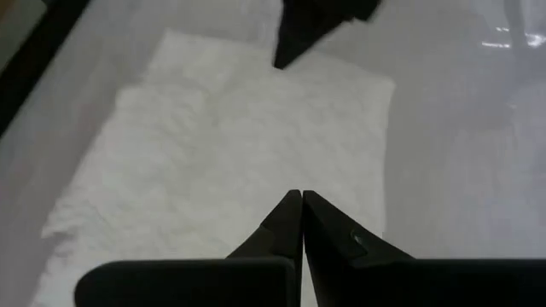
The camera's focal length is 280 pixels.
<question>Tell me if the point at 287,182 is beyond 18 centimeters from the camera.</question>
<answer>Yes.</answer>
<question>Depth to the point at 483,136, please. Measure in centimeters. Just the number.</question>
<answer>26.8</answer>
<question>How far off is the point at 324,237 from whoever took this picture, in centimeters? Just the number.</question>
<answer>7.1</answer>
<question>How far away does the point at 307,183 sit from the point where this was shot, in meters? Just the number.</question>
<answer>0.246</answer>
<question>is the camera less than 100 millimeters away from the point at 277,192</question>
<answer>No.</answer>
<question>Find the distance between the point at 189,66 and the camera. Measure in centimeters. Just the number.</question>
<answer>29.4</answer>
